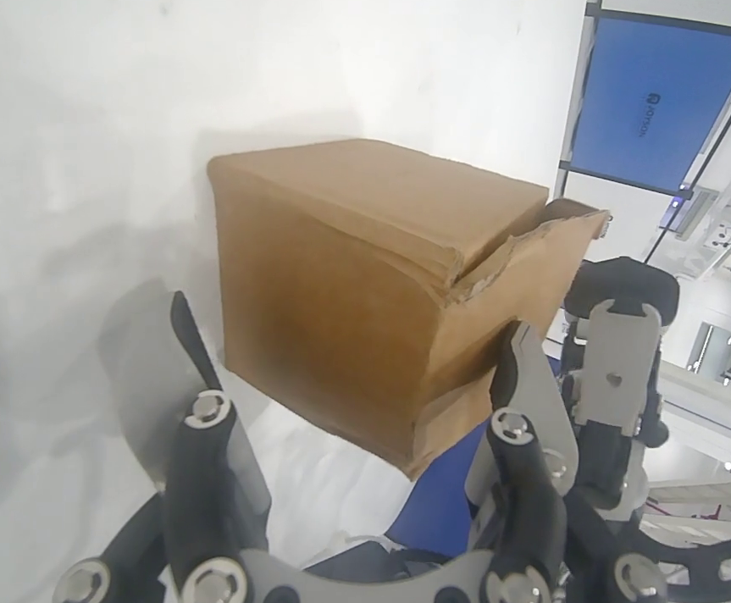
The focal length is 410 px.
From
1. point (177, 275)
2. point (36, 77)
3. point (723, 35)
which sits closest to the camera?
point (36, 77)

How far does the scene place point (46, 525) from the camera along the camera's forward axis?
0.113 meters

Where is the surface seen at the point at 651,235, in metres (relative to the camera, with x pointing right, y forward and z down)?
(2.876, 3.982, -0.664)

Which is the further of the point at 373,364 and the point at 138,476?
the point at 138,476

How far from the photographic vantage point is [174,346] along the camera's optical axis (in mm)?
93

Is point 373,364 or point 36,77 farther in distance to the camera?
point 373,364

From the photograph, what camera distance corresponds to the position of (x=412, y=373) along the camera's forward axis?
4.05 inches

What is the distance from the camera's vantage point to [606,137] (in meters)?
3.426

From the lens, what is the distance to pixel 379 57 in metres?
0.167

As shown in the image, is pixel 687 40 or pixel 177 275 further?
pixel 687 40

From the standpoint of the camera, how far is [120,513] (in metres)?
0.137

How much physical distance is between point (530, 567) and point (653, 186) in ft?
14.517

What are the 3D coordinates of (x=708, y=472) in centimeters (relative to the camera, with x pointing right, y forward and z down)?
(573.2, 623.0, 284.7)

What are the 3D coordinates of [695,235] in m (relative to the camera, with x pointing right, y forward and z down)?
(4.688, 5.570, -0.944)

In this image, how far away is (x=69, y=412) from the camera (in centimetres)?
10.9

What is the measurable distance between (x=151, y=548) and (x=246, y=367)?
0.074m

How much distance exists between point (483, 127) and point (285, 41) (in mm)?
206

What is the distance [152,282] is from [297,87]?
0.078 m

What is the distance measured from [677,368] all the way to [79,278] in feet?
25.779

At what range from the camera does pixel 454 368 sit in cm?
11.0

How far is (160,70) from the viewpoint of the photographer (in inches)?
3.87

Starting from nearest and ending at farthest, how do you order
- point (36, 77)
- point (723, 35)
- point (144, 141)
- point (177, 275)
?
point (36, 77), point (144, 141), point (177, 275), point (723, 35)
